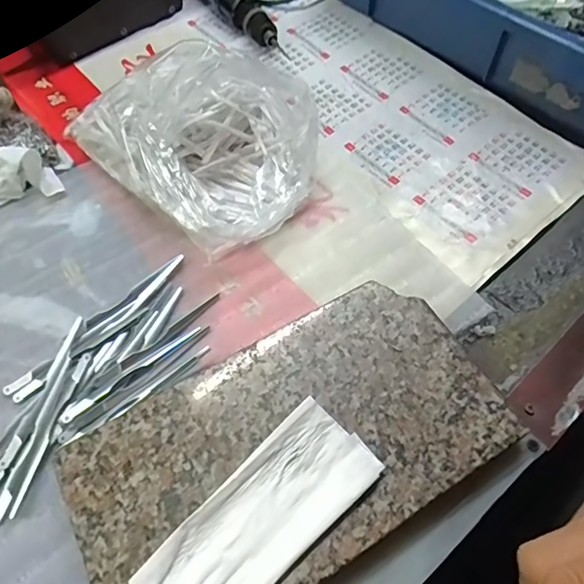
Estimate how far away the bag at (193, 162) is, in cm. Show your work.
Opposite edges: (134, 68), (300, 206)
Real size ≈ 17.1 cm
Apparent size = √((300 - 134)² + (206 - 68)²) = 216 px
Focal length ≈ 490 px
Distance = focal length · real size / apparent size = 490 · 17.1 / 216 = 38.8 cm
